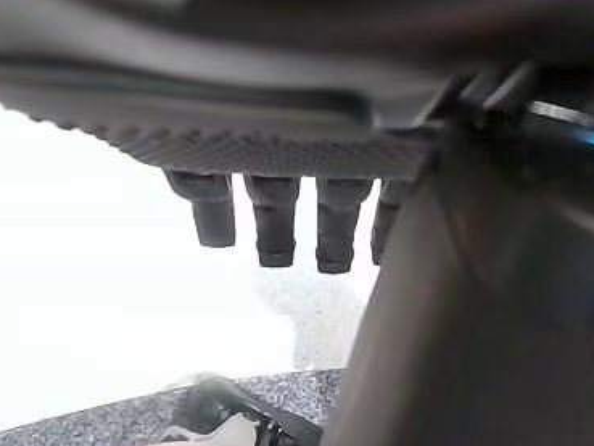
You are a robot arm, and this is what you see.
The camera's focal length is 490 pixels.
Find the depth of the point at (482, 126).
7.9 cm.

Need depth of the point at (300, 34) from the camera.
9.3 cm.

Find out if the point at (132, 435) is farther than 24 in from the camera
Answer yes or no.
No.

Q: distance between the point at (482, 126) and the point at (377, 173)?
1.8 cm.

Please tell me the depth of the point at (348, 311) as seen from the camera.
51.7 cm.

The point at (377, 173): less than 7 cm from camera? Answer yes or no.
No.

